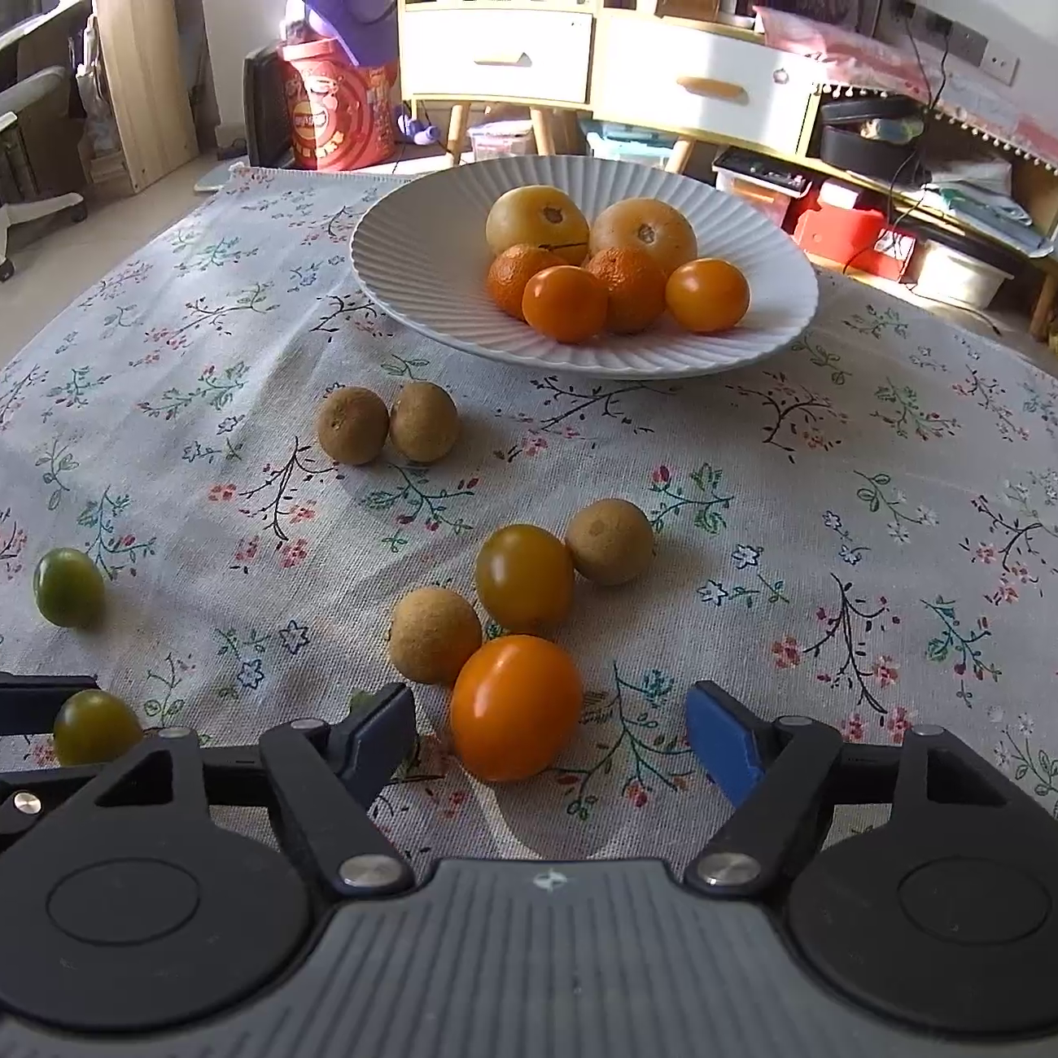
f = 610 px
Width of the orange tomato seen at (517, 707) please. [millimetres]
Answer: My estimate is 32 millimetres.
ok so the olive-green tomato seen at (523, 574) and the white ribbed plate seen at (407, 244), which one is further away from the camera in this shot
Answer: the white ribbed plate
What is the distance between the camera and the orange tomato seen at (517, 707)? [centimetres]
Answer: Estimated at 13.6 centimetres.
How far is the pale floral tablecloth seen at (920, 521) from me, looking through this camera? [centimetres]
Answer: It's 20.4 centimetres away.
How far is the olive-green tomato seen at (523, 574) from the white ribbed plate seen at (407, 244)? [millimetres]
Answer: The distance is about 176 millimetres.
